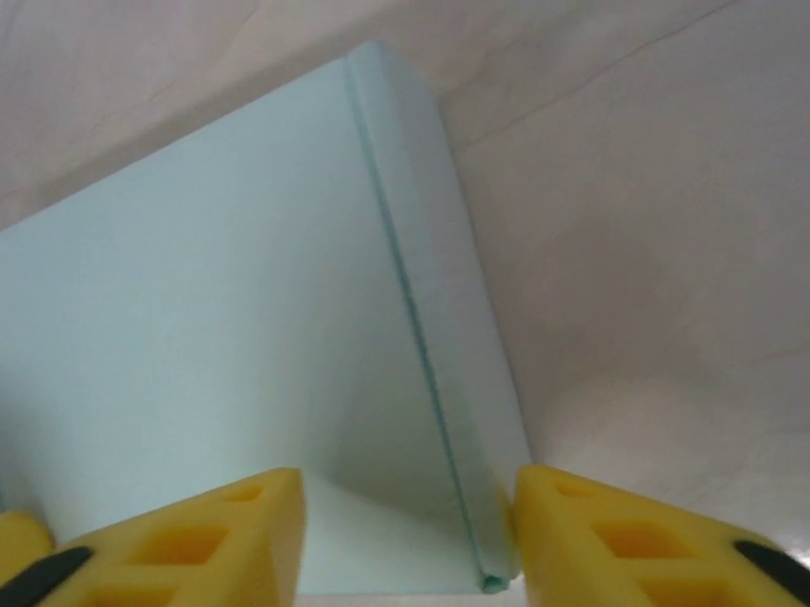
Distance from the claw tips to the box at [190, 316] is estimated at 0.062 meters.
